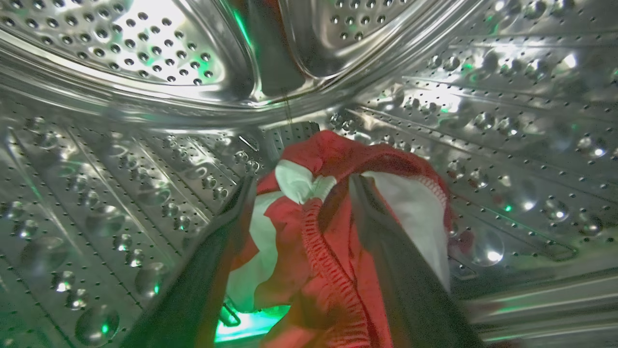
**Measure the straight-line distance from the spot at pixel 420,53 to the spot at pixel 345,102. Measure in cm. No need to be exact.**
I'd say 9 centimeters.

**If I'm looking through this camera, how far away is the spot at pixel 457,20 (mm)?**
The depth is 228 millimeters.

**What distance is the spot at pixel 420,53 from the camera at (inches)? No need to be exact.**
Close to 10 inches.

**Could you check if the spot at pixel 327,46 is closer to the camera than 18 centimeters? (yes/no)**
No.

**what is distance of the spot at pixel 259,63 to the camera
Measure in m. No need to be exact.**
It's about 0.26 meters away.

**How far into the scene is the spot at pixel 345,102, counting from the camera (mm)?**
Roughly 286 millimeters from the viewpoint.

